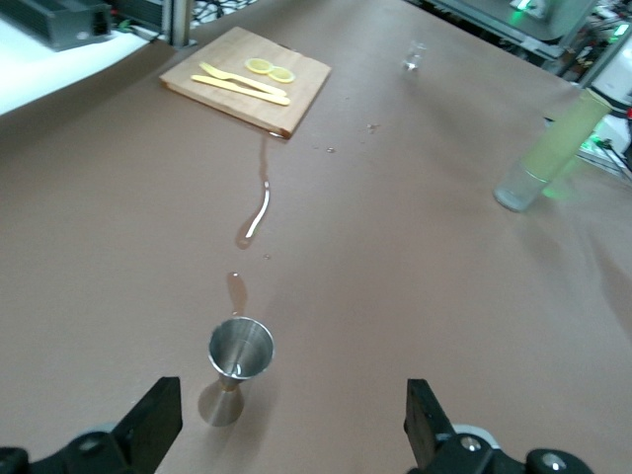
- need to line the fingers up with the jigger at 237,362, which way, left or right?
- Left.
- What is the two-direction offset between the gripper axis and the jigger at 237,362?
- Left 56 mm; down 48 mm.
